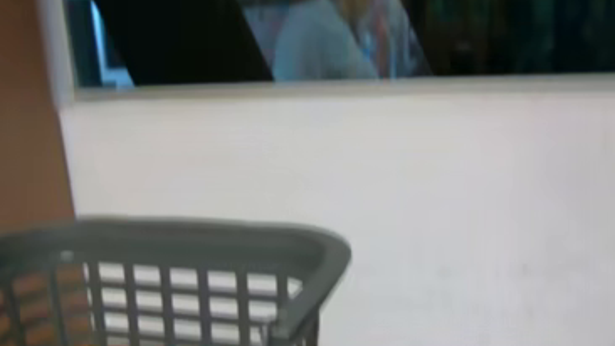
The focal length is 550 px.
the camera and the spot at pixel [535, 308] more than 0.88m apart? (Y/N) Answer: N
